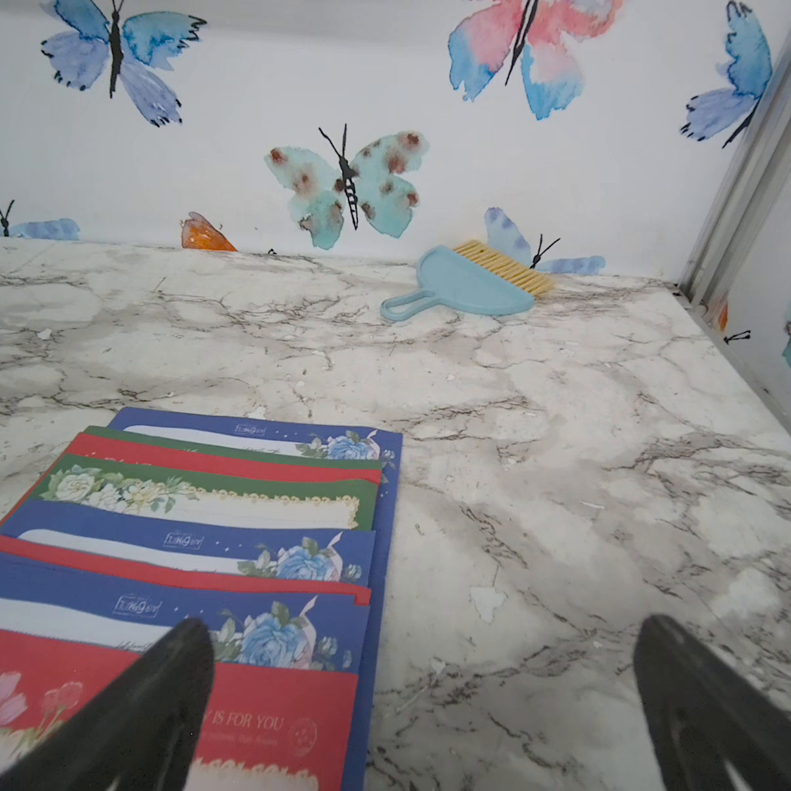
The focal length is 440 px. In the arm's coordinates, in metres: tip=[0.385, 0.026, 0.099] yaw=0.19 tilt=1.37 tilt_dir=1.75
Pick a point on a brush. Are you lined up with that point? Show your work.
Brush: pixel (462, 287)
Where the gripper would land, going straight down: (397, 775)
Error right in the picture ≈ 0.046 m
Error up in the picture ≈ 0.321 m
Picture right, in the arm's axes = (cos(yaw), sin(yaw)) = (cos(0.19), sin(0.19)) = (0.982, 0.189)
Picture up, in the arm's axes = (-sin(yaw), cos(yaw)) = (-0.189, 0.982)
Move = error right × picture right + error up × picture up = 0.046 × (0.982, 0.189) + 0.321 × (-0.189, 0.982) = (-0.015, 0.324) m
Target = tip + move = (0.385, 0.026) + (-0.015, 0.324) = (0.370, 0.350) m
Distance to move = √((-0.015)² + 0.324²) = 0.324 m
Lined up (within 0.02 m)? 0.324 ≥ 0.02, so no
